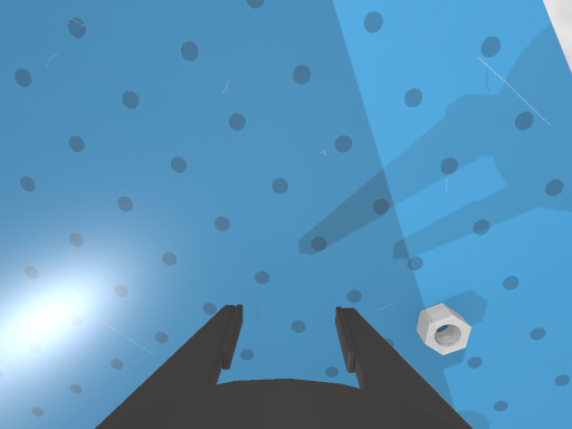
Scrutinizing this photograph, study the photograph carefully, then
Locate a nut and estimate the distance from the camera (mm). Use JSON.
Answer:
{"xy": [446, 336], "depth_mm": 136}

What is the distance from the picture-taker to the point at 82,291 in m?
0.14

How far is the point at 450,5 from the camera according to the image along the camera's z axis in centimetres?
10.5

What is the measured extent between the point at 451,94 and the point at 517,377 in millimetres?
149

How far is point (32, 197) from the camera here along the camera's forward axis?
13.3cm

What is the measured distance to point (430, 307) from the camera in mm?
137

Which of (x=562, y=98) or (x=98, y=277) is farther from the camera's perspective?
(x=98, y=277)

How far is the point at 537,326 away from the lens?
138 mm

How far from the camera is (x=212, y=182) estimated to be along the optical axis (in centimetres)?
12.7

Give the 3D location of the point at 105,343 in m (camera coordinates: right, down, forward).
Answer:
(-0.099, 0.071, 0.152)

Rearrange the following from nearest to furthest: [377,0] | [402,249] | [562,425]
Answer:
[377,0] < [402,249] < [562,425]

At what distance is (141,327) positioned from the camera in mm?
148

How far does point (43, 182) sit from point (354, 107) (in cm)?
14.8

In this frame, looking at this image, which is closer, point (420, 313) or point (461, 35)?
point (461, 35)

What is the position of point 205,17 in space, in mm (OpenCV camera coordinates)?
(-32, -79, 110)

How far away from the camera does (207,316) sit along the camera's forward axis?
5.70 inches

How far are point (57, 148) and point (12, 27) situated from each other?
0.05 m
